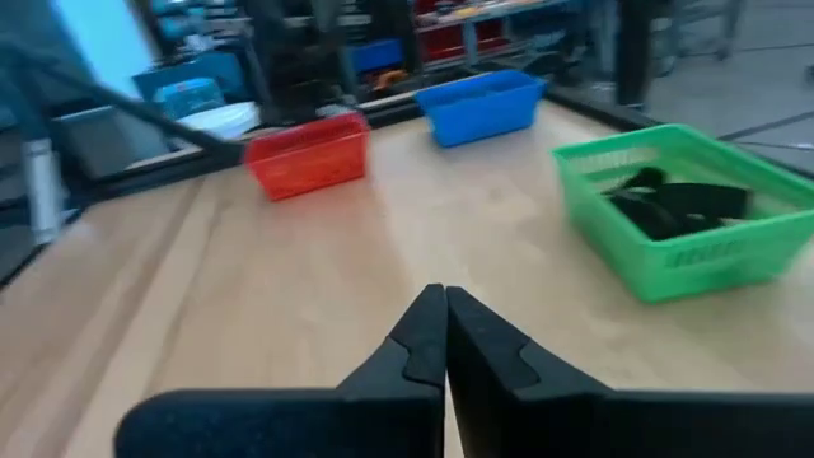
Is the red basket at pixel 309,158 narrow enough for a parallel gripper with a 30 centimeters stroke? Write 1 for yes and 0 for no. 1
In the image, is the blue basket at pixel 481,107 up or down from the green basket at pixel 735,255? Up.
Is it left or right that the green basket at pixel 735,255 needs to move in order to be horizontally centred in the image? Left.
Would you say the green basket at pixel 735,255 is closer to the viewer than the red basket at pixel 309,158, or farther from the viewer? Closer.
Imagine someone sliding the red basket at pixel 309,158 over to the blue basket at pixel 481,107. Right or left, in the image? Right.
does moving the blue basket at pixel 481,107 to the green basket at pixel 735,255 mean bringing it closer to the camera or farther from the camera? Closer.
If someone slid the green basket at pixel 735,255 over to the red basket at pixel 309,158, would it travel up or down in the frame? Up.
